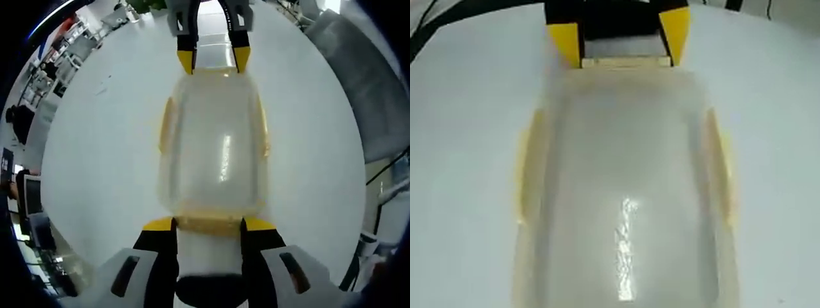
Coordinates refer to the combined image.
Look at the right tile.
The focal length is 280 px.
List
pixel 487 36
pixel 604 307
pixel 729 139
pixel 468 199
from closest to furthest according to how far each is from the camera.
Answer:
pixel 604 307 < pixel 468 199 < pixel 729 139 < pixel 487 36

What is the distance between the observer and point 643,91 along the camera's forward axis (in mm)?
214

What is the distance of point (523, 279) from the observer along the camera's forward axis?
0.145 metres

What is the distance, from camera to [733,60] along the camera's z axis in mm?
267

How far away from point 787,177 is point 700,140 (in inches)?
2.99

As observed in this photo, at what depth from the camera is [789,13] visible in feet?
6.054

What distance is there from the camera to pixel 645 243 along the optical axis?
13.8 centimetres

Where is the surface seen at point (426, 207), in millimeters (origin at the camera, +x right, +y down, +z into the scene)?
(-143, 32, 174)

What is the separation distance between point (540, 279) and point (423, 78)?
28.2 cm

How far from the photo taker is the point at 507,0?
0.613 meters

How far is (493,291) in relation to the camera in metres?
0.140

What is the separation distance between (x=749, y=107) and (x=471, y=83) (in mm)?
262

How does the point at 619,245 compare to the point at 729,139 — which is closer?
the point at 619,245

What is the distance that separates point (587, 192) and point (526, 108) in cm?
10.7

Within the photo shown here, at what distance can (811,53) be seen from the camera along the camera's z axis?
303 mm

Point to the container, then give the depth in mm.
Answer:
(623, 207), 150 mm

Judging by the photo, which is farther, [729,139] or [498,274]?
[729,139]

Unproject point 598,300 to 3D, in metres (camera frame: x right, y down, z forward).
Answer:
(-0.008, 0.070, 0.120)
